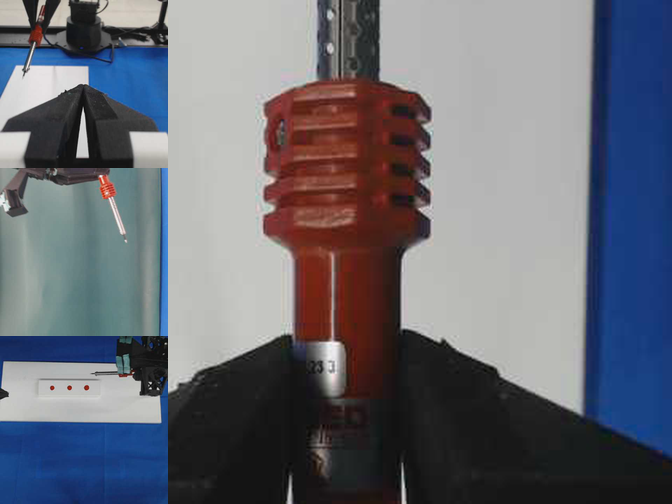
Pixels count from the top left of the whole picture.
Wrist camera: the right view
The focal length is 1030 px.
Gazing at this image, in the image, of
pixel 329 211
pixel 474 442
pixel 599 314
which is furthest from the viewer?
pixel 599 314

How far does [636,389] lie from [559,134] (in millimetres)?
102

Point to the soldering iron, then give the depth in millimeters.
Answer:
(345, 395), 149 millimeters

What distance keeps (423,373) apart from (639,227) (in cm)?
26.0

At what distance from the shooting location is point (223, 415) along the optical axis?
0.107m

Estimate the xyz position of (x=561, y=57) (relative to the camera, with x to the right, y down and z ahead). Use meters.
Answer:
(0.047, -0.065, 0.354)

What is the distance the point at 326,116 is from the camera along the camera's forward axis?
15.0 centimetres

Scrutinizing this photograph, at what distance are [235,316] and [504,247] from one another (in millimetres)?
96

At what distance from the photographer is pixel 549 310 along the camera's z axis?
37.3cm

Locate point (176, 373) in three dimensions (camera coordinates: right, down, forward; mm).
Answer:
(-83, 41, 348)

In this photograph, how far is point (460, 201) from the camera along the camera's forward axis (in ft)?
1.171

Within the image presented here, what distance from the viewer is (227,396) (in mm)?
116

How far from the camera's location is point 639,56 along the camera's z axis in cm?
36.2

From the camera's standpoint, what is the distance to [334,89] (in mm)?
150

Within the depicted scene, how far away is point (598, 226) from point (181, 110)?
5.90 inches

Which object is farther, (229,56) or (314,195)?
(229,56)

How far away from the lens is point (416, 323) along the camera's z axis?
36.3 centimetres

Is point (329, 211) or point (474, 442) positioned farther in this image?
point (329, 211)
